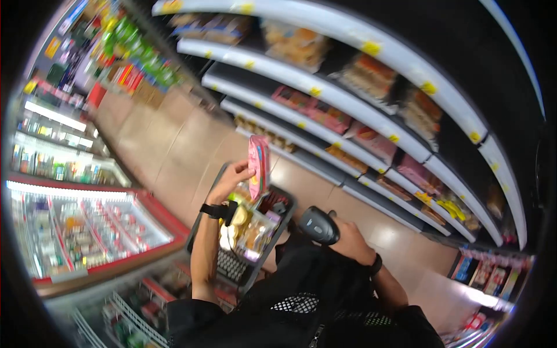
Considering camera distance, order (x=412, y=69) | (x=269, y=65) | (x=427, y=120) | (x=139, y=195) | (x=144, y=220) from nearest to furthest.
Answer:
(x=412, y=69)
(x=427, y=120)
(x=269, y=65)
(x=144, y=220)
(x=139, y=195)

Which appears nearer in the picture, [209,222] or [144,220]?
[209,222]

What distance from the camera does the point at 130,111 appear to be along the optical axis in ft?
5.238

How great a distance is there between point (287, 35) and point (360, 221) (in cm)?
143.4

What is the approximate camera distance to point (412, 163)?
50.6cm

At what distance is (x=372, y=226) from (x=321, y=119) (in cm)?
121.9

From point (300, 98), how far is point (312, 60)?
0.244 meters

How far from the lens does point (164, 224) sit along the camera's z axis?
4.072 ft

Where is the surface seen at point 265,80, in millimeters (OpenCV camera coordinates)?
(-56, -330, 622)

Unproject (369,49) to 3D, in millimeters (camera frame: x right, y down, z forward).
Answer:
(135, -178, 200)

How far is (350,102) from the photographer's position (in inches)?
15.36

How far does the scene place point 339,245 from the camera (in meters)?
0.338

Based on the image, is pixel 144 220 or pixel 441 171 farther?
pixel 144 220

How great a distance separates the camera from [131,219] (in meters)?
1.103

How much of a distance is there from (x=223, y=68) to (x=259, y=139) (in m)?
0.482

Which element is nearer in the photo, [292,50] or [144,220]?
[292,50]

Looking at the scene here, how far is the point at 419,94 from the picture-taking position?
1.053ft

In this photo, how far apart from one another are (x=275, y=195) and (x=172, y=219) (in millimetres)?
1119

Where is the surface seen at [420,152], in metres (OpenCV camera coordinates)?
(0.370, -0.039, 0.363)

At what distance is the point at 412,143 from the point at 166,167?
189.8 cm

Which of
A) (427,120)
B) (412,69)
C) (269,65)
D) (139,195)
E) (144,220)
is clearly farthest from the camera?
(139,195)

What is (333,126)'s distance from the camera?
0.572m

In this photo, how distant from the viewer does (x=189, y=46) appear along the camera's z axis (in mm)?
454
